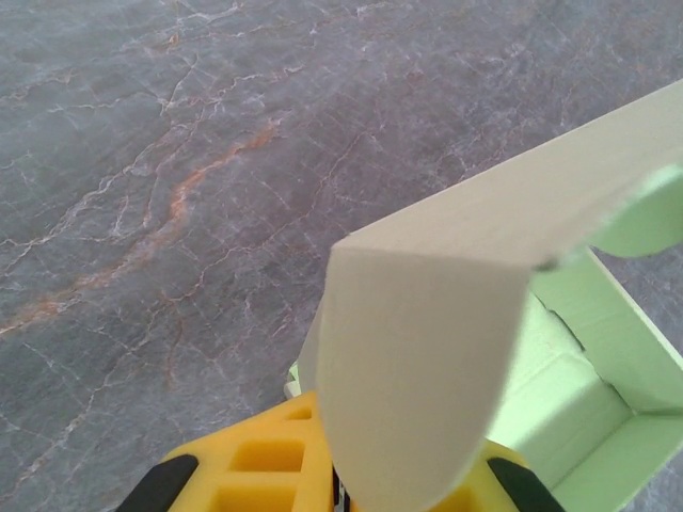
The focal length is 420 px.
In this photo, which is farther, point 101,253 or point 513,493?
point 101,253

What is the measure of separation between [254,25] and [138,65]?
0.283 feet

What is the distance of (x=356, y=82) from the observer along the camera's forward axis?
286mm

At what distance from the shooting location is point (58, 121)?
0.21 m

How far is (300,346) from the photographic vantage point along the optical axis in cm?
19.8

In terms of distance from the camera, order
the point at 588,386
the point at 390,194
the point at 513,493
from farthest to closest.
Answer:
the point at 390,194 > the point at 588,386 > the point at 513,493

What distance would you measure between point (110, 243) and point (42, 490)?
10.1 cm

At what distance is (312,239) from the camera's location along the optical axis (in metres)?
0.23

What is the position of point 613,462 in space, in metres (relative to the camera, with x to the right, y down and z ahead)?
(0.124, 0.092, 0.186)

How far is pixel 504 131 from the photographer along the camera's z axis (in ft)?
1.00

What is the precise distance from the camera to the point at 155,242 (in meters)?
0.20

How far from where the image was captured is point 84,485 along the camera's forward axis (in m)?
0.15

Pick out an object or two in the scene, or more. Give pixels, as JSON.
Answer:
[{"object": "paper box", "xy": [427, 352]}]

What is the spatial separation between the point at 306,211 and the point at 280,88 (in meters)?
0.09

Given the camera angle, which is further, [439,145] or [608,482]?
[439,145]

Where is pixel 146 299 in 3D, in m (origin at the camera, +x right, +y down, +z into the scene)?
(-0.086, 0.019, 0.189)

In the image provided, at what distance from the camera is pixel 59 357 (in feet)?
0.56

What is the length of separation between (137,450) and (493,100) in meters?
0.32
